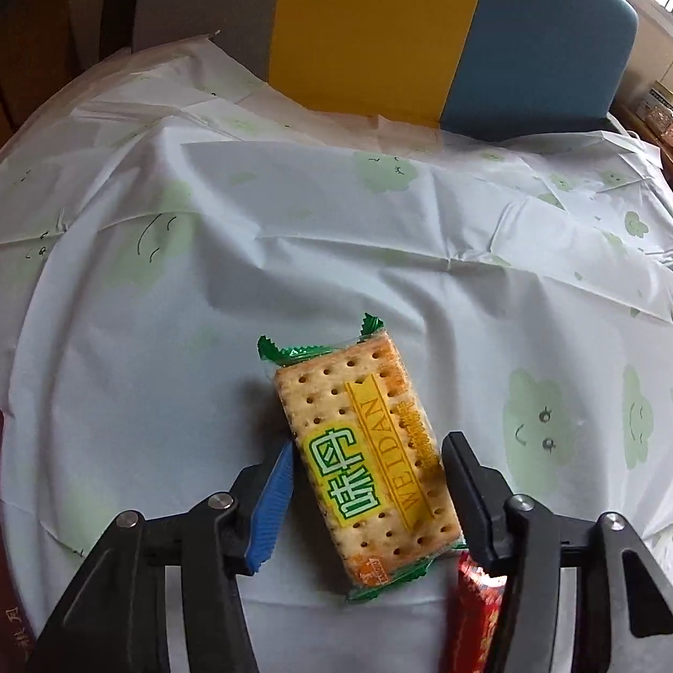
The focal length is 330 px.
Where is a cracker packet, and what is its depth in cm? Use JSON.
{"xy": [364, 458], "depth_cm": 10.7}
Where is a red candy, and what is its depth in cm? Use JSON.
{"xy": [477, 609], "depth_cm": 9.9}
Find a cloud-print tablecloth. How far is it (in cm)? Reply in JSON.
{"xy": [324, 233], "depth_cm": 16.3}
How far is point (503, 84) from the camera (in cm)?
46.7
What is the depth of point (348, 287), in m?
0.15
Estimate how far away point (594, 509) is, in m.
0.14
